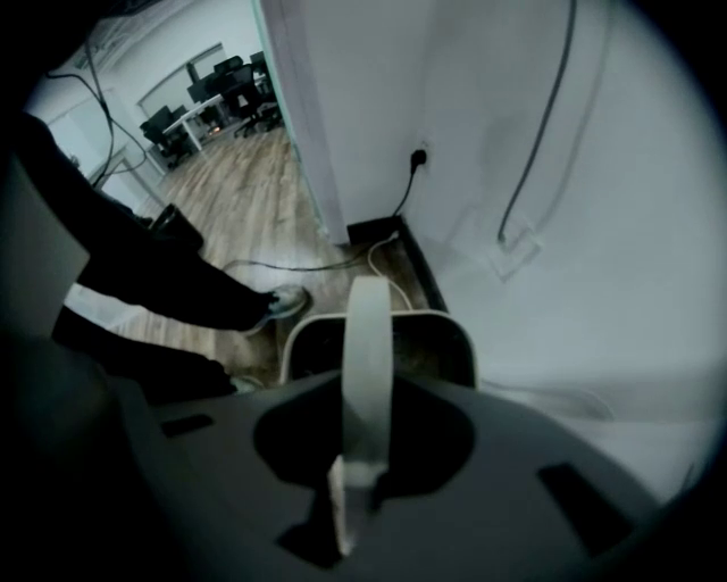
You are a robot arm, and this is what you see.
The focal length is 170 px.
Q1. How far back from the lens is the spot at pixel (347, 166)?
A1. 390 mm

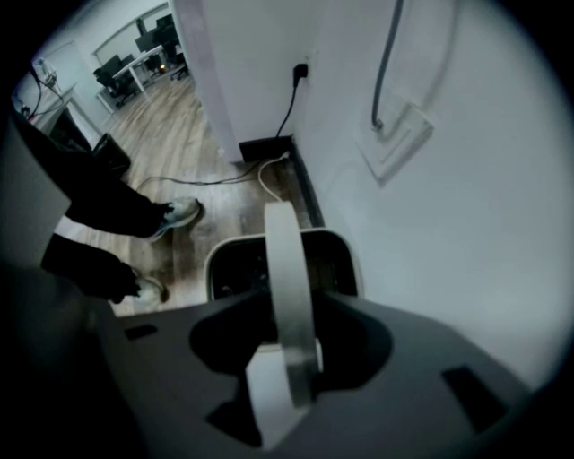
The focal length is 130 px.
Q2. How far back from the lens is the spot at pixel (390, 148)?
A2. 114 mm

